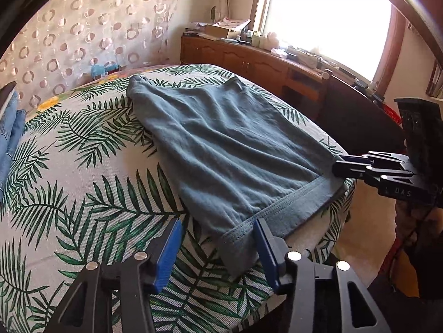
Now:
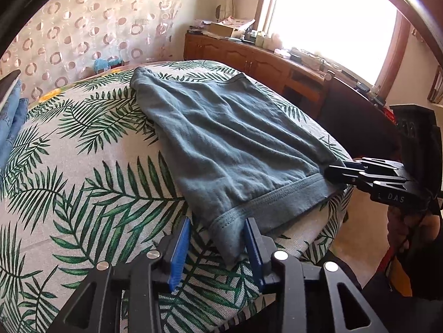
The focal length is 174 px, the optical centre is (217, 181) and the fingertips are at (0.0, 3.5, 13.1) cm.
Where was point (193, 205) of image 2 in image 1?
[200, 219]
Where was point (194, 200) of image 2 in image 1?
[200, 214]
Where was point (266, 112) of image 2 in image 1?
[264, 117]
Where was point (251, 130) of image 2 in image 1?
[250, 137]
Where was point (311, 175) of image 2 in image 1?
[313, 179]
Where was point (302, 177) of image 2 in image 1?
[305, 183]
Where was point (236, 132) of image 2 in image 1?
[235, 141]
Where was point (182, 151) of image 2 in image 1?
[182, 163]
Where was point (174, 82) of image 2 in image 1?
[170, 89]
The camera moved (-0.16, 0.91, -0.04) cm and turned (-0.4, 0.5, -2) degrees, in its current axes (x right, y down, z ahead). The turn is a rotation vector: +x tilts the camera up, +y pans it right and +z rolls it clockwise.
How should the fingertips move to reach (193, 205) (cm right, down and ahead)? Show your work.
Same point in image 1: (200, 219)
Lens distortion: small
With the camera's turn undone = (200, 219) rotated by (0.4, -0.5, 2) degrees = (197, 217)
Parallax in y = 217 − 205 = 12 px
Pixels from centre = 217 − 181 = 36 px
Depth = (focal length × move down − pixels from centre × move ahead) / parallax = (174 × 0.91 − 36 × (-0.04)) / 12 = (158.34 − (-1.44)) / 12 = 159.78 / 12 = 13.3 cm
Right of the camera = (x − centre x) × depth / focal length = (193 − 217) × 13.3 / 174 = -1.8 cm
Down from the camera = (y − centre y) × depth / focal length = (205 − 181) × 13.3 / 174 = 1.8 cm
Offset = (right, down, depth) − fingertips = (-1.8, 1.8, 13.3) − (0.0, 3.5, 13.1) = (-1.8, -1.7, 0.2) cm
Between the fingers? maybe
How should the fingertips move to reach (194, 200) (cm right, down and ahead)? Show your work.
Same point in image 1: (200, 214)
Lens distortion: small
With the camera's turn undone = (200, 214) rotated by (0.4, -0.5, 2) degrees = (197, 212)
Parallax in y = 212 − 200 = 12 px
Pixels from centre = 212 − 181 = 31 px
Depth = (focal length × move down − pixels from centre × move ahead) / parallax = (174 × 0.91 − 31 × (-0.04)) / 12 = (158.34 − (-1.24)) / 12 = 159.58 / 12 = 13.3 cm
Right of the camera = (x − centre x) × depth / focal length = (194 − 217) × 13.3 / 174 = -1.8 cm
Down from the camera = (y − centre y) × depth / focal length = (200 − 181) × 13.3 / 174 = 1.5 cm
Offset = (right, down, depth) − fingertips = (-1.8, 1.5, 13.3) − (0.0, 3.5, 13.1) = (-1.8, -2.0, 0.2) cm
Between the fingers? no
